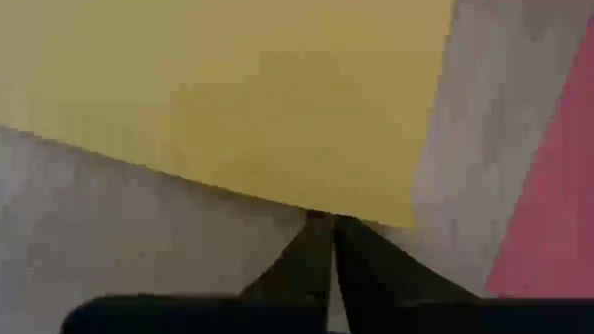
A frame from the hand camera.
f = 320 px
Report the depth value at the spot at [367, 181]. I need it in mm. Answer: 118 mm
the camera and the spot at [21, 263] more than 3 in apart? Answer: yes
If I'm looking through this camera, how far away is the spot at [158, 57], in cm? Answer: 10.7 cm
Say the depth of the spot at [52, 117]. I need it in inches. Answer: 4.0 in
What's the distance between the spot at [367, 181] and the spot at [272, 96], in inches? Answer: 1.8 in
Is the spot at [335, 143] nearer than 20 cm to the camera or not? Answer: yes
